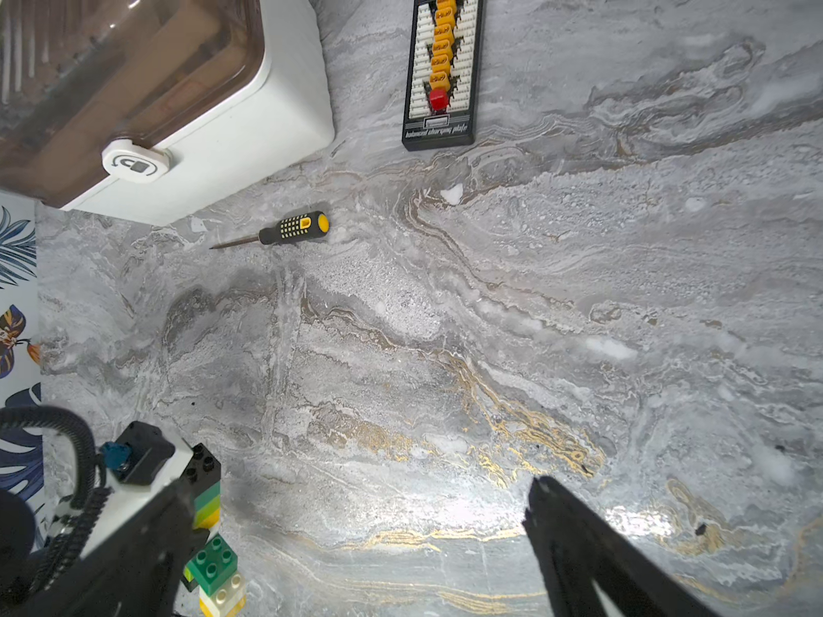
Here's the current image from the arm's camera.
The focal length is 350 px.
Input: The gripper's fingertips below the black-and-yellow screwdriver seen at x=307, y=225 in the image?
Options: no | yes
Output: yes
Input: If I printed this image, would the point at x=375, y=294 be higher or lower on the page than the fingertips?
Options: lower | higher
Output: higher
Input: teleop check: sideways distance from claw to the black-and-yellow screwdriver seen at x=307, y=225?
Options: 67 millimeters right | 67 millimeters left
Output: 67 millimeters left
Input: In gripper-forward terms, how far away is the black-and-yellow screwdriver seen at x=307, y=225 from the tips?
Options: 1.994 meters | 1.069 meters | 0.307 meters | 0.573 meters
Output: 0.307 meters
